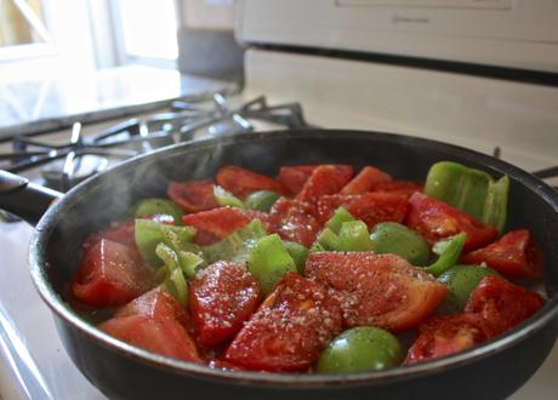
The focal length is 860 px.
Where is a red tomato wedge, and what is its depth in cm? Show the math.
Location: (377, 289)
Edge pixels: (306, 266), (436, 307)
Apparent size = √((436 - 306)² + (307 - 266)²) = 136 px
Physical size ≈ 6.3 cm
Distance = focal length · physical size / apparent size = 860 · 6.3 / 136 = 39.8 cm
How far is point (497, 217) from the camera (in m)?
0.47
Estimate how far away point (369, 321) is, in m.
0.39
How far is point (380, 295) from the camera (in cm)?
39.6
